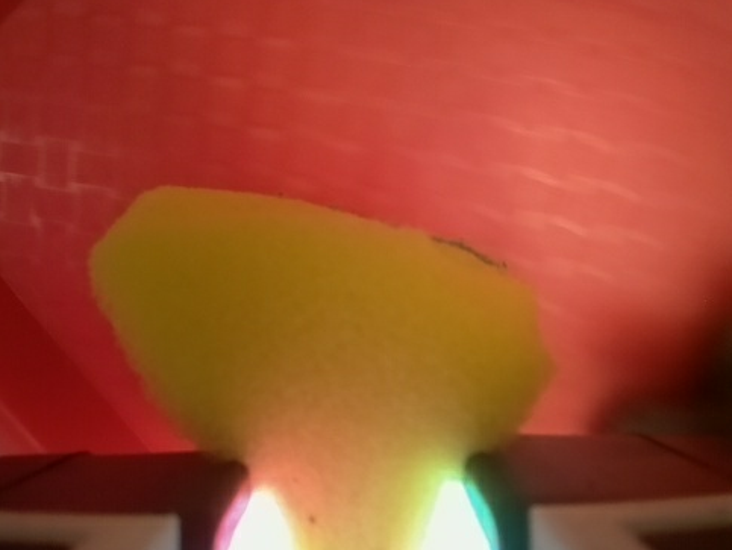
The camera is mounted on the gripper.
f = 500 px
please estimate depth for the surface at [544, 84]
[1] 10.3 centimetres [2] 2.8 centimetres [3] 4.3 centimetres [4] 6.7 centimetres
1
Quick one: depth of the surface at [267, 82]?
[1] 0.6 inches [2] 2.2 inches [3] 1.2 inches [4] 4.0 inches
4
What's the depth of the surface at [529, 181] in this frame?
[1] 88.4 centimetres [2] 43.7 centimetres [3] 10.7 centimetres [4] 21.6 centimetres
3
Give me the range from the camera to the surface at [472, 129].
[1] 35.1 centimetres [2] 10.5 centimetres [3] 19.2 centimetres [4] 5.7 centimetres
2
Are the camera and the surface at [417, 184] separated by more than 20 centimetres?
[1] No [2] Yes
1
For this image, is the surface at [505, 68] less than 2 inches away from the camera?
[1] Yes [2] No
2
